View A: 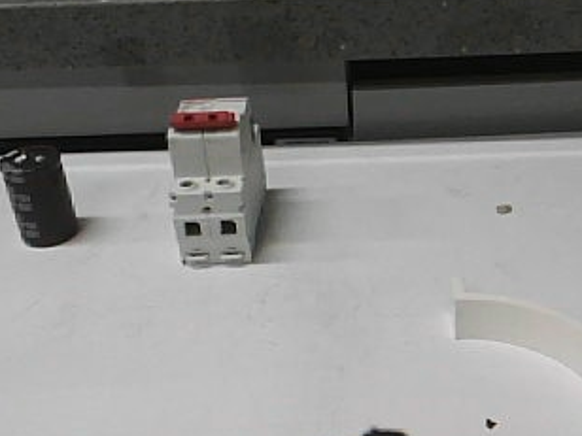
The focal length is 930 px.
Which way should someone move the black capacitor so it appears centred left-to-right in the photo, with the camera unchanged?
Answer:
Right.
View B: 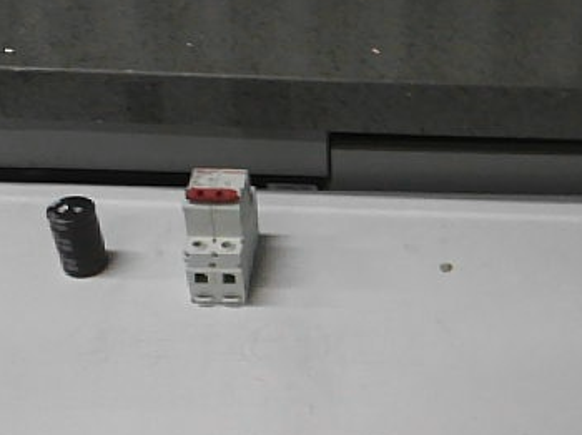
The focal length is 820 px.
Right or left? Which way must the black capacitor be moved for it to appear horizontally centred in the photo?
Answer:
Right.
